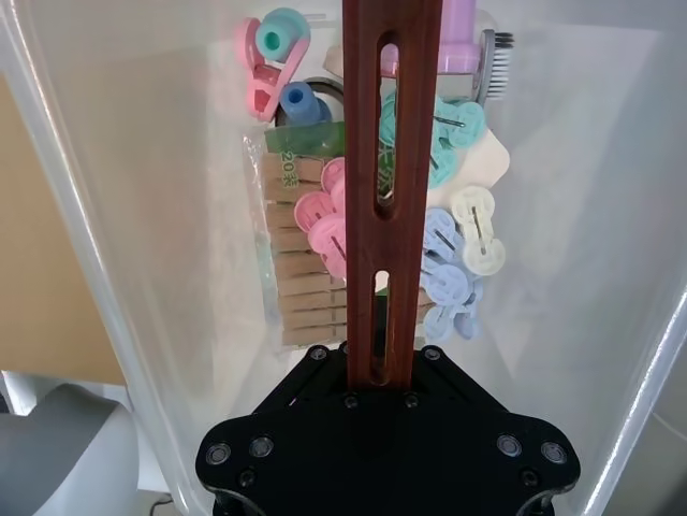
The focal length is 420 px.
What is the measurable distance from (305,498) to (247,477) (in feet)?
0.05

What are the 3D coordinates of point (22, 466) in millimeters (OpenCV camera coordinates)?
(-354, 229, 463)

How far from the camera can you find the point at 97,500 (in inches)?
20.60

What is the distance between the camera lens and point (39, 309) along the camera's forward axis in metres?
0.44

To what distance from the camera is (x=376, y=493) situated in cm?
9.9

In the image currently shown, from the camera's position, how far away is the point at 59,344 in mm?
463

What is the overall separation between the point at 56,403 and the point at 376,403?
1.815 ft

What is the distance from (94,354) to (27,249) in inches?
5.32

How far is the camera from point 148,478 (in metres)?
0.72

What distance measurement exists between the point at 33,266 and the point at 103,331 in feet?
0.31

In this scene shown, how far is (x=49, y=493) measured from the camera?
461mm

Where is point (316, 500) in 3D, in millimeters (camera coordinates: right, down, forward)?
(-6, 57, 98)

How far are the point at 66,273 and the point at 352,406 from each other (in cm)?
40.7

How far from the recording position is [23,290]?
429 millimetres

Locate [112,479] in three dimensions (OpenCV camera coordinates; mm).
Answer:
(-298, 288, 543)

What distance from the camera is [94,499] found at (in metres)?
0.52

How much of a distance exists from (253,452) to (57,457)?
0.51 metres

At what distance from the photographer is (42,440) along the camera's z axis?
483 millimetres
